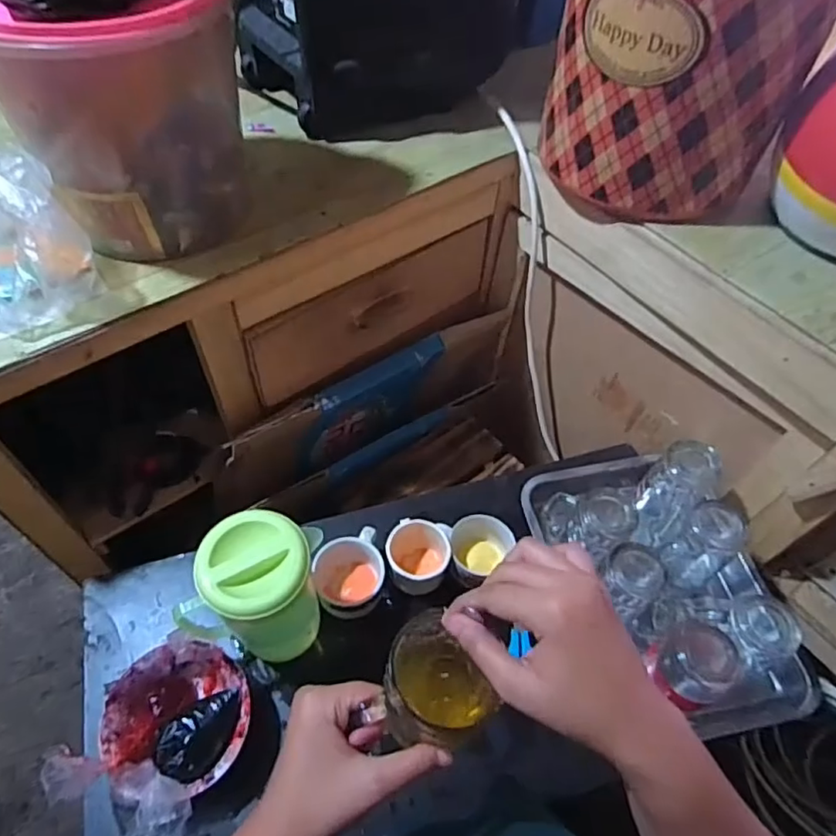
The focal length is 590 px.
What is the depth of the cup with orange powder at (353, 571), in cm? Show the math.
Endpoints: (348, 536), (348, 619)
True span ≈ 10.4 cm
Apparent span = 619 - 536 = 83 px
Depth = focal length × true span / apparent span = 590 × 10.4 / 83 = 73.9 cm
